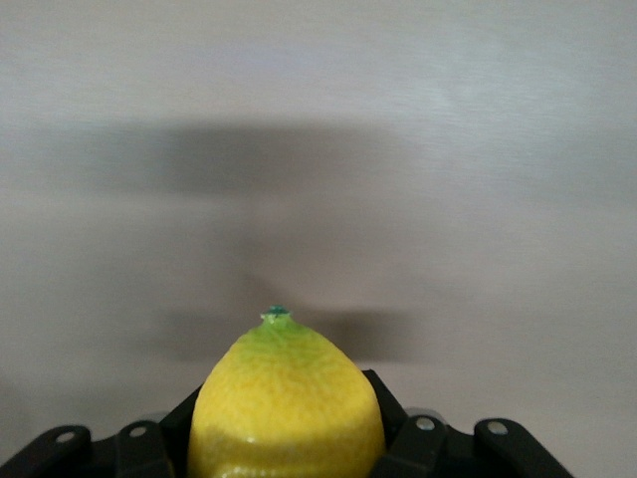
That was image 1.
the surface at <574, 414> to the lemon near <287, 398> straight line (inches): 7.1
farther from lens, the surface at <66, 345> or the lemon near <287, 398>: surface at <66, 345>
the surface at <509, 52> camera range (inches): 6.2
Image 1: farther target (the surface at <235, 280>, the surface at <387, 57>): surface at <235, 280>
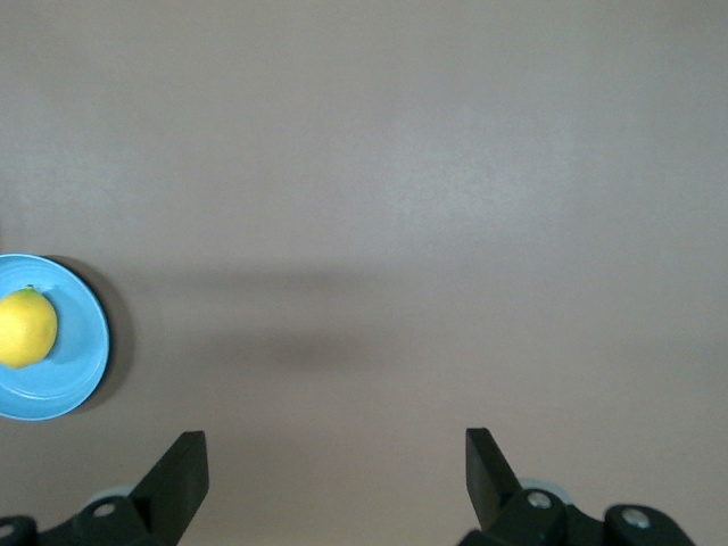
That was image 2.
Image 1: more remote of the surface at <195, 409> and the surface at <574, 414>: surface at <574, 414>
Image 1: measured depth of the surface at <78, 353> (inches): 8.3
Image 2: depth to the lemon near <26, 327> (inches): 18.7
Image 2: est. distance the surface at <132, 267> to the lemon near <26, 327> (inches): 4.8
